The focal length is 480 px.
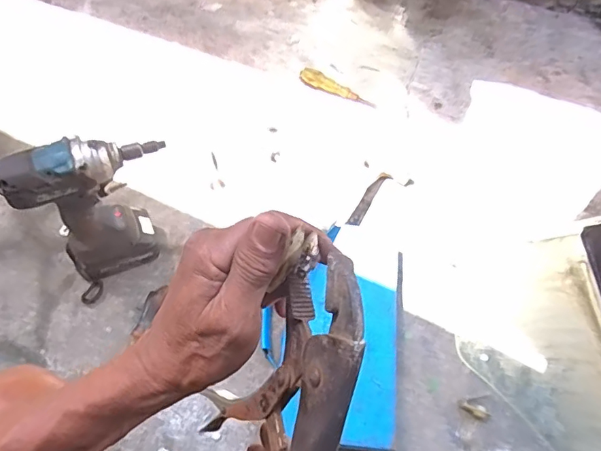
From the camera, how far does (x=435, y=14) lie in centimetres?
101.3

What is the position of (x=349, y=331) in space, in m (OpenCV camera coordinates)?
(0.024, 0.051, 0.232)

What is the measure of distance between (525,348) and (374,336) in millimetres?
236

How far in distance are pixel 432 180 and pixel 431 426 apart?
1.261ft

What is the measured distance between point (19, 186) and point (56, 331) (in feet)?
0.859

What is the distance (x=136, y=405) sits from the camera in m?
0.275

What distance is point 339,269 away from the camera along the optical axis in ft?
0.784

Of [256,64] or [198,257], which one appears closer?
[198,257]

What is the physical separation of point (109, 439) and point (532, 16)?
1.105 metres

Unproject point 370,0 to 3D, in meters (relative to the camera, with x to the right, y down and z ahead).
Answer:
(0.150, -0.485, 1.029)

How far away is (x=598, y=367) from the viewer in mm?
379

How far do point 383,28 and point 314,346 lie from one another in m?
0.896

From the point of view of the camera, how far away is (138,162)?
2.604ft

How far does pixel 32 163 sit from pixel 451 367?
0.583 m

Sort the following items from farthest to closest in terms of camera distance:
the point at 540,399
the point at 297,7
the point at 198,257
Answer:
the point at 297,7 → the point at 540,399 → the point at 198,257

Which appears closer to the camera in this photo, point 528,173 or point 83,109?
point 528,173

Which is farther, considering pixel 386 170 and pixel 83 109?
pixel 83 109

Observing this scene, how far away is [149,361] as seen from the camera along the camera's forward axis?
0.907 feet

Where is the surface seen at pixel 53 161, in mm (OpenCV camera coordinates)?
(-267, -69, 518)

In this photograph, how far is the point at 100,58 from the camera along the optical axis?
36.88 inches

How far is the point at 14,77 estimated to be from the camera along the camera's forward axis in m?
0.946

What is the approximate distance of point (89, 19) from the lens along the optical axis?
975 mm

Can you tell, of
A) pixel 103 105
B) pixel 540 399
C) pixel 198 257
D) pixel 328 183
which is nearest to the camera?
pixel 198 257
